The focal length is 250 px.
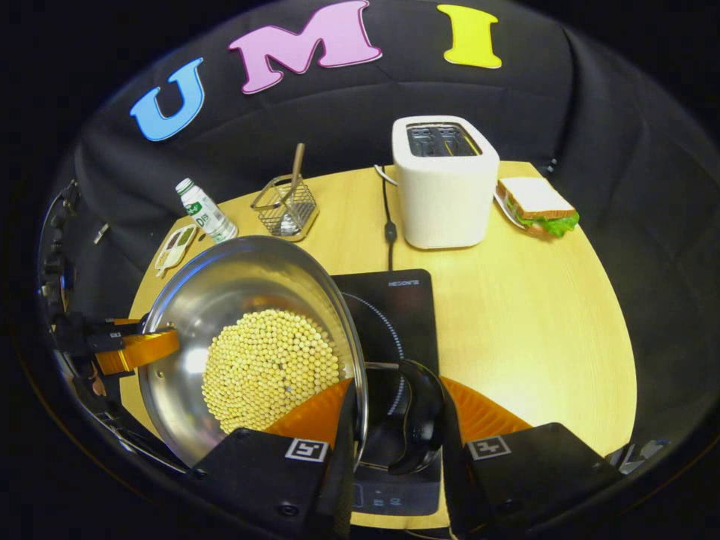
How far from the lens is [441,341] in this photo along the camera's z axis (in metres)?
0.263

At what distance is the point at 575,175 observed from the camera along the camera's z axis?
502mm

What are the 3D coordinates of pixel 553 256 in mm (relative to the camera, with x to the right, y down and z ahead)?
(291, -25, 278)

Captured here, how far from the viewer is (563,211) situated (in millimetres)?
258

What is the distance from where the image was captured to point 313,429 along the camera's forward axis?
7.9 cm

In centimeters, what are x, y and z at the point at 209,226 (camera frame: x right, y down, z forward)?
(-34.7, -11.1, 46.4)

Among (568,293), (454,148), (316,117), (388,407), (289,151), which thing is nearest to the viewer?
(388,407)

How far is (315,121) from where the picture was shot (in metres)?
0.536

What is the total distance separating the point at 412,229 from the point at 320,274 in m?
0.205

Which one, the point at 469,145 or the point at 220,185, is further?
the point at 220,185

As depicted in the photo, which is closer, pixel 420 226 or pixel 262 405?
pixel 262 405

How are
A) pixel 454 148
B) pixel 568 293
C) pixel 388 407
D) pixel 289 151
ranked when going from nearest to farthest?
pixel 388 407, pixel 568 293, pixel 454 148, pixel 289 151

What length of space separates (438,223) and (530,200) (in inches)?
6.71

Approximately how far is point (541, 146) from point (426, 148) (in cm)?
62.3

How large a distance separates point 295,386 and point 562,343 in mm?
307

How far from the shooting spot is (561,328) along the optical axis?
21.7cm

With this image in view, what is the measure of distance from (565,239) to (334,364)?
398 mm

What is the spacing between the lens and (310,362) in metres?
0.191

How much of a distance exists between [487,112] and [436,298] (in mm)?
627

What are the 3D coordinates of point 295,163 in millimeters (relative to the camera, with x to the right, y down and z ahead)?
(-127, -225, 401)

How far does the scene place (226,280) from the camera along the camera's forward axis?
0.754 feet

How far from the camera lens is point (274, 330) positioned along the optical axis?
22.2 cm

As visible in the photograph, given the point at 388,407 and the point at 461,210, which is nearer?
the point at 388,407
